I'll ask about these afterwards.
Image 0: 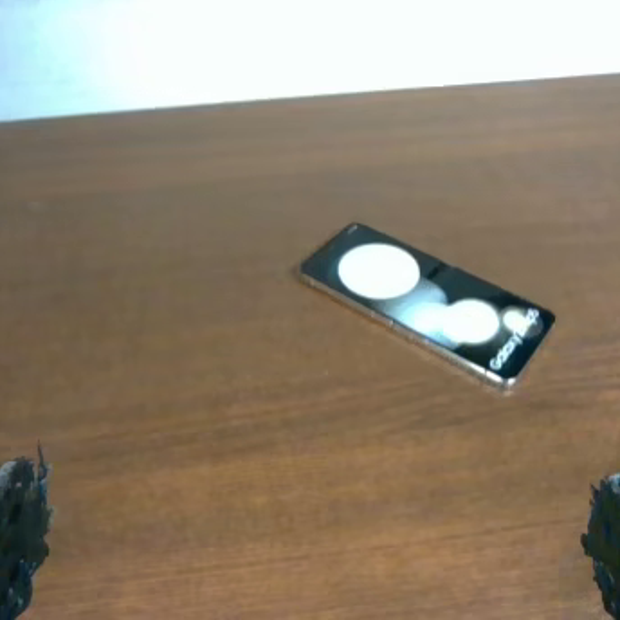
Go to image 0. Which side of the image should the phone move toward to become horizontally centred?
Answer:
left
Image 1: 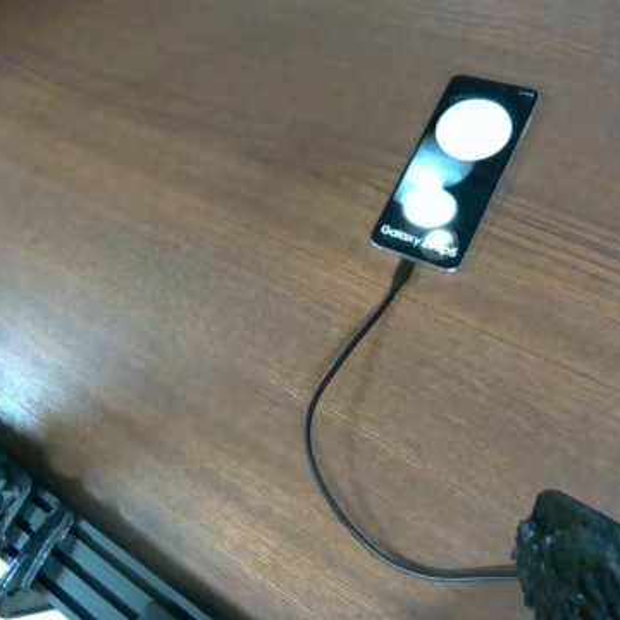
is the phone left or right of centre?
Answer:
right
